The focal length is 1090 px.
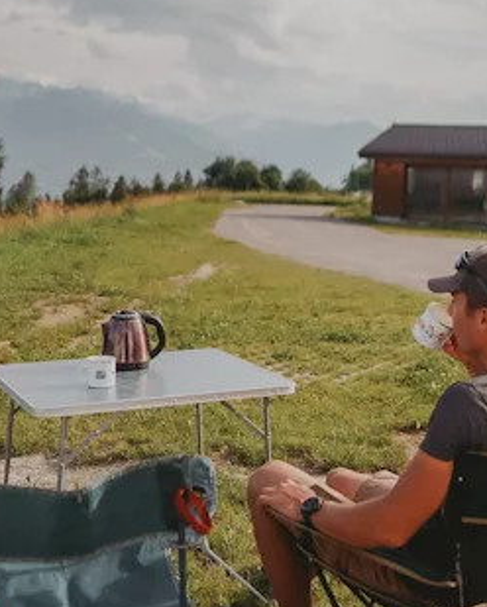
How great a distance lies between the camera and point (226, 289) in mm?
14983

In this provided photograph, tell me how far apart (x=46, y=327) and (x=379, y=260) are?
411 inches

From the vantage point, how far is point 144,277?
52.2 ft

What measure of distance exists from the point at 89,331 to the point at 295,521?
868cm

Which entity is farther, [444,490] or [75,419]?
[75,419]

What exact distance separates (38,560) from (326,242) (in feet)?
72.8

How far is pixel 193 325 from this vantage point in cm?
1208

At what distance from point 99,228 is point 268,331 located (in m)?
10.9

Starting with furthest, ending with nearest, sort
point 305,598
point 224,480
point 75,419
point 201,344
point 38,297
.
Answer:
point 38,297, point 201,344, point 75,419, point 224,480, point 305,598

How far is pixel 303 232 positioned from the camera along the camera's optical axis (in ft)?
89.6

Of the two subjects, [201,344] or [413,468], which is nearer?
[413,468]

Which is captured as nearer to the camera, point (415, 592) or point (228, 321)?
point (415, 592)

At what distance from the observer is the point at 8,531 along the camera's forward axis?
2803 mm

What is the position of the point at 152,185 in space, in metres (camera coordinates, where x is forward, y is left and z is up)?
(44.63, 3.74, 4.82)

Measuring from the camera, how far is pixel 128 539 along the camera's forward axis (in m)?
2.85

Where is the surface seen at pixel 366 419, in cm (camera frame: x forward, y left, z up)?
(770, -87, -82)

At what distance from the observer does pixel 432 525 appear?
320 cm

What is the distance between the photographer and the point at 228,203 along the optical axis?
39764mm

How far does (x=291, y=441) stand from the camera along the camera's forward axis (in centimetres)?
698

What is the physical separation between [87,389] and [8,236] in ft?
50.6

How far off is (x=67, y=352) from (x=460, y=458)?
807 centimetres

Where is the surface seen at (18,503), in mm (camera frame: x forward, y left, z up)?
(2808, 583, -520)

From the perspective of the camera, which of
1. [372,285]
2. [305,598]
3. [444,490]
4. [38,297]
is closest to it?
[444,490]
